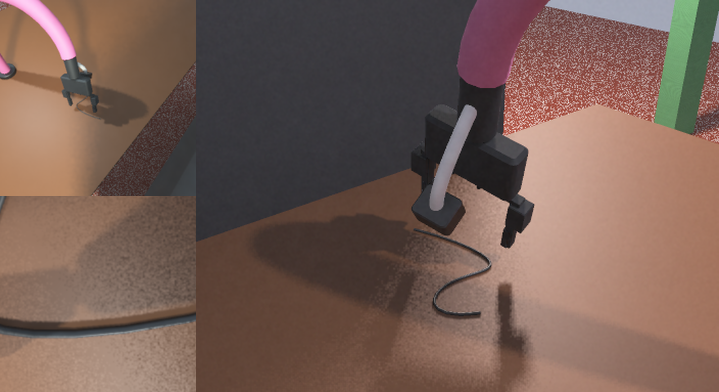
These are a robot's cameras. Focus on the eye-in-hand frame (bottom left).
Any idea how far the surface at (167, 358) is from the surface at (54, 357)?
approx. 5.5 cm
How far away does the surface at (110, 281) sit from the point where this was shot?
approx. 13.0 cm
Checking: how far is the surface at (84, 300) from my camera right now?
approx. 13.2 cm
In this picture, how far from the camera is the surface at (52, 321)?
approx. 13.4 cm
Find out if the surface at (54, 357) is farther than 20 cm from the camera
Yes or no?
no
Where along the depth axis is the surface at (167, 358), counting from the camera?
approx. 16.7 cm
